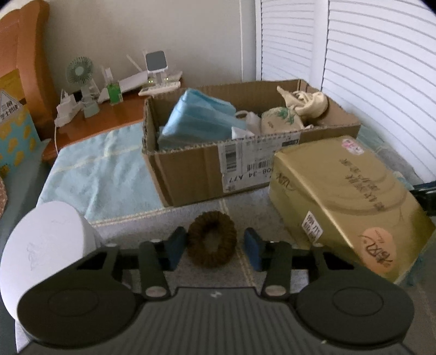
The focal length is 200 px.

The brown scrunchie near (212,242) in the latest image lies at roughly 16 cm from the camera.
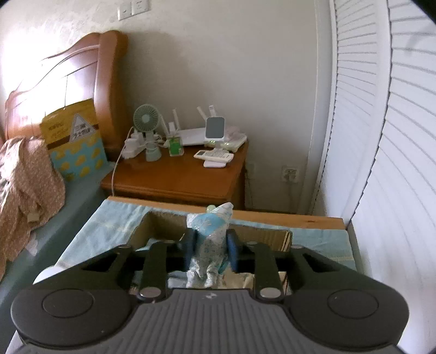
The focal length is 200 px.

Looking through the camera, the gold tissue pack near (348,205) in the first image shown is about 11 cm away.
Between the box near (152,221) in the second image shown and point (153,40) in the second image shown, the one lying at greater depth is point (153,40) in the second image shown.
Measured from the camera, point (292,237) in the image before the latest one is 16 cm away.
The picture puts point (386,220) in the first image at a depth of 10 cm.
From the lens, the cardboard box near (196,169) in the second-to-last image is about 17 cm away.
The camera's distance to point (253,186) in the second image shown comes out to 100 cm.
